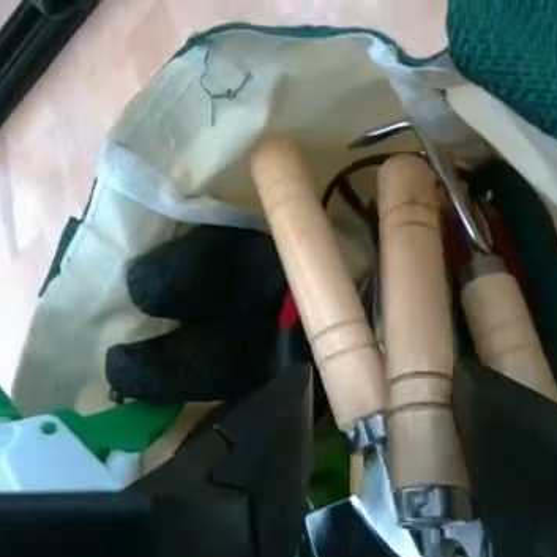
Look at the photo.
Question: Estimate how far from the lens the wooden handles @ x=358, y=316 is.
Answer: 5.0 inches.

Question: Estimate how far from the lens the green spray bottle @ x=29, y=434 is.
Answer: 4.6 inches.

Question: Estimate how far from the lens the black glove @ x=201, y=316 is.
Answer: 6.2 inches.

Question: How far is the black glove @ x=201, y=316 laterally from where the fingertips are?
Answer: 2.0 inches left or so.

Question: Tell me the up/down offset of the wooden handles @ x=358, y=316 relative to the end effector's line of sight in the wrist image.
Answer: Estimate: 0.2 inches up.

